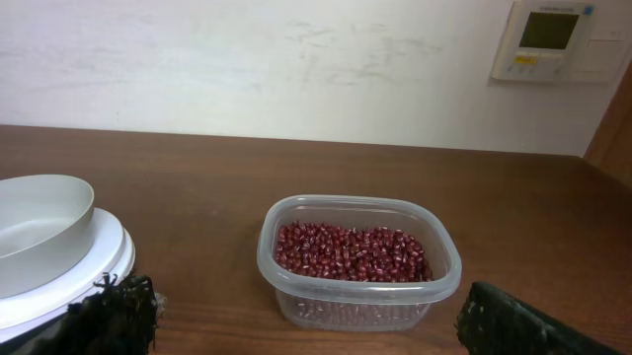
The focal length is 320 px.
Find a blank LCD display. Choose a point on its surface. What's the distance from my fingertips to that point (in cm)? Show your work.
Where the fingertips would meet: pixel (312, 294), depth: about 9.5 cm
Blank LCD display: pixel (549, 28), depth: about 52.4 cm
Ahead = object depth - fingertip depth = 52.4 - 9.5 = 42.9 cm
Right of the fingertips: about 39.0 cm
Down from the fingertips: about -28.1 cm
Total distance = sqrt(ahead^2 + right^2 + down^2) = sqrt(42.9^2 + 39.0^2 + (-28.1)^2) = 64.4 cm
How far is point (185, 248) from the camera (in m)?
0.348
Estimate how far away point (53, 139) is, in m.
0.568
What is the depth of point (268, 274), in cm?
23.1
